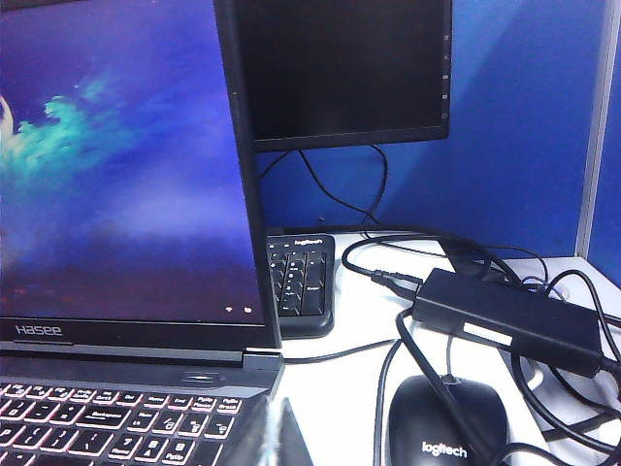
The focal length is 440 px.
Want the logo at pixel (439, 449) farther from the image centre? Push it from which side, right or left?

Left

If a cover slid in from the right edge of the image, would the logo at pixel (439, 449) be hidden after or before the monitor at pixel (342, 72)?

Before

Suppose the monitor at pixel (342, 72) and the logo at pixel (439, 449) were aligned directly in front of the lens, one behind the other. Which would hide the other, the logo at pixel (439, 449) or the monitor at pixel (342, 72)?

The logo

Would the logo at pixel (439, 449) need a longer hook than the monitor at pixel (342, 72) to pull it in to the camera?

No

